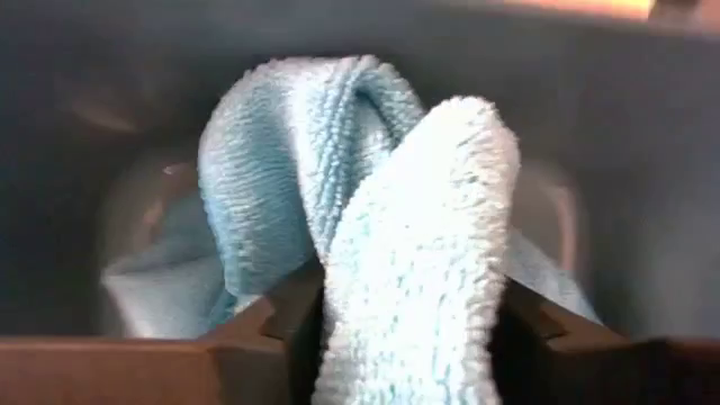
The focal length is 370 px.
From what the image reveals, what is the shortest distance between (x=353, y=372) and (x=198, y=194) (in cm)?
12.9

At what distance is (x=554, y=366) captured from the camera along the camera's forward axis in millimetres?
57

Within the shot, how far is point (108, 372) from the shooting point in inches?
1.34

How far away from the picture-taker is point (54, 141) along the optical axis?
0.116 metres

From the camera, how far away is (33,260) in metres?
0.123

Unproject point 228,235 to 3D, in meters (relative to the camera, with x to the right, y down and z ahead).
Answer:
(-0.040, 0.009, 0.109)

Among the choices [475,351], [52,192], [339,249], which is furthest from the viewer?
[52,192]

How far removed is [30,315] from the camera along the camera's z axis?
123 mm

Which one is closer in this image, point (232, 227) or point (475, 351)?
point (475, 351)

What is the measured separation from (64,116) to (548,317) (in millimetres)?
145

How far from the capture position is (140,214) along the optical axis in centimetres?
16.1

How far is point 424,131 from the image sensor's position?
0.077 metres

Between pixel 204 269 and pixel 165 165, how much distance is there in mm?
51

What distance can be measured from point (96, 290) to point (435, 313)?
156 millimetres

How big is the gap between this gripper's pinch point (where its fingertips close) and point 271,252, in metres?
0.038

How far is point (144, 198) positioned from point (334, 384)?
0.458 ft

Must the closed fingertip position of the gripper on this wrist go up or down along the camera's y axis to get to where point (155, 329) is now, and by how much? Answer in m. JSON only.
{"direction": "down", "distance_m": 0.028}

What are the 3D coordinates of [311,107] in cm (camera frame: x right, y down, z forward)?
(-1.3, -2.4, 9.1)

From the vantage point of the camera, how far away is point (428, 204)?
68 millimetres

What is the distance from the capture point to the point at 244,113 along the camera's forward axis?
0.335 feet

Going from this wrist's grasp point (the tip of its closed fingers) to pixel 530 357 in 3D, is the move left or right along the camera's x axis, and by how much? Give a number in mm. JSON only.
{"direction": "right", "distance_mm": 19}

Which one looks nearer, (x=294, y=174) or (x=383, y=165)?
(x=383, y=165)

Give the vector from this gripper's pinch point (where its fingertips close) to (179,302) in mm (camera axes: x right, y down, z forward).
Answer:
(-82, 19, 33)

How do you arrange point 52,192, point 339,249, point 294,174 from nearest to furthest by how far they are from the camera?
point 339,249, point 294,174, point 52,192

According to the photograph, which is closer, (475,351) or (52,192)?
(475,351)

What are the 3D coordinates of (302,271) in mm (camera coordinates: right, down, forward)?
(-14, 16, 86)

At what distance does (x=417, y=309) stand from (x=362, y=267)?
1.5 cm
